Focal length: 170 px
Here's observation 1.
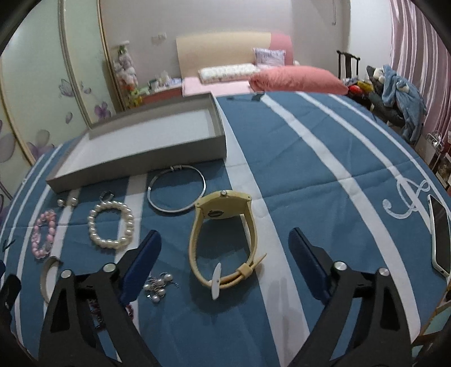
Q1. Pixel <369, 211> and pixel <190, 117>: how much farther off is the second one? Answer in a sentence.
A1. In this image, pixel <190, 117> is behind pixel <369, 211> by roughly 6.9 inches.

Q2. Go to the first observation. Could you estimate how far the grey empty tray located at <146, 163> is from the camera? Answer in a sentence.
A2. The distance between the lens and the grey empty tray located at <146, 163> is 8.1 inches.

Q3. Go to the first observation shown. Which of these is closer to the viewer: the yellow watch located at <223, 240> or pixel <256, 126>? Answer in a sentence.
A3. Looking at the yellow watch located at <223, 240> and pixel <256, 126>, what sits nearer the lens is the yellow watch located at <223, 240>.

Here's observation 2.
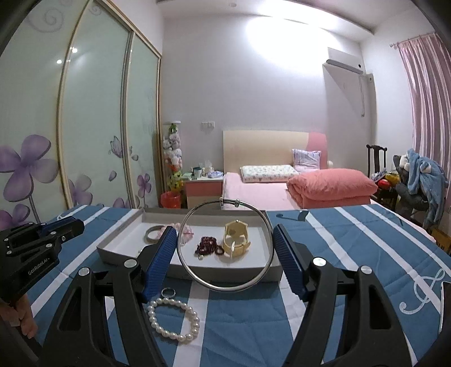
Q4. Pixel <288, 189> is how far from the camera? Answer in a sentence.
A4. From the viewpoint of this photo, pixel <288, 189> is 61.7 inches away.

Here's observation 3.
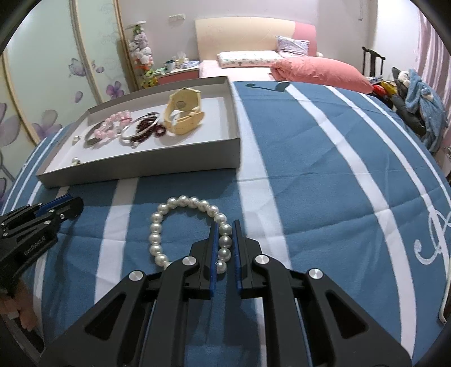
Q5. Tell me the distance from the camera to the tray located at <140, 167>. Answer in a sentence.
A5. The camera sees the tray located at <140, 167> at a depth of 6.2 inches.

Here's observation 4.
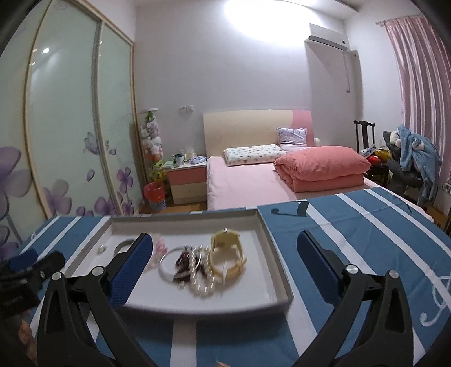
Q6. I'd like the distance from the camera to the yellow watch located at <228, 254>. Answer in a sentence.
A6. Measured from the camera, the yellow watch located at <228, 254> is 10.4 inches away.

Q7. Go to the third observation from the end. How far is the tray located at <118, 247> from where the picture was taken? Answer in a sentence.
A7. By my estimate, the tray located at <118, 247> is 11.9 inches from the camera.

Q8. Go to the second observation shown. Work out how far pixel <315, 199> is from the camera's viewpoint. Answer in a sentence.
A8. From the lens, pixel <315, 199> is about 43.7 inches away.

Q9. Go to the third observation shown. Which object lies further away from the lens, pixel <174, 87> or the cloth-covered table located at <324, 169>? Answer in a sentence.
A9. Of pixel <174, 87> and the cloth-covered table located at <324, 169>, the one sitting further away is pixel <174, 87>.

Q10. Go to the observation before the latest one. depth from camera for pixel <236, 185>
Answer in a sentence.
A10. The camera is separated from pixel <236, 185> by 6.1 inches.

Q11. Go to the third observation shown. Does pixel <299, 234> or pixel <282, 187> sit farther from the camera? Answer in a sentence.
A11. Between pixel <282, 187> and pixel <299, 234>, the one that lies farther from the camera is pixel <282, 187>.

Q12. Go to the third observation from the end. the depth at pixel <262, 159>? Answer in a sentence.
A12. The distance from the camera to pixel <262, 159> is 87.7 inches.

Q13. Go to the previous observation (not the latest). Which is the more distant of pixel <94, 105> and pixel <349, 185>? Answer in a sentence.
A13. Given pixel <94, 105> and pixel <349, 185>, the farther one from the lens is pixel <94, 105>.

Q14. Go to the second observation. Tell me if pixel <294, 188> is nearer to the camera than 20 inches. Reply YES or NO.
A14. NO.

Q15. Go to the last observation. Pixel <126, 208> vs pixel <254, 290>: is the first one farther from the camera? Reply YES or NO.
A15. YES.

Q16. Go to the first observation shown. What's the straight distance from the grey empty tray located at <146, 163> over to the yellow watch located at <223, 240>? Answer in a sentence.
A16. Measured point to point, the grey empty tray located at <146, 163> and the yellow watch located at <223, 240> are 5.4 inches apart.

